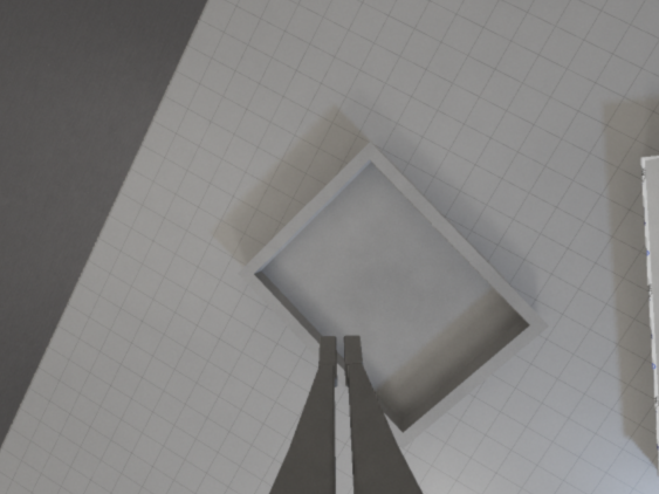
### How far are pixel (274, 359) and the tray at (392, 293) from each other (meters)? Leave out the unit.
0.095

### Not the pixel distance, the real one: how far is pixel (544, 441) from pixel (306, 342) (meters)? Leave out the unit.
0.167

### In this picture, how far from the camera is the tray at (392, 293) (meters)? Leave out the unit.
0.252

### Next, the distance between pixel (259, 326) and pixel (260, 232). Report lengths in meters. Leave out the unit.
0.065

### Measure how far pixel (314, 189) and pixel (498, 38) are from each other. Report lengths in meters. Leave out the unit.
0.147

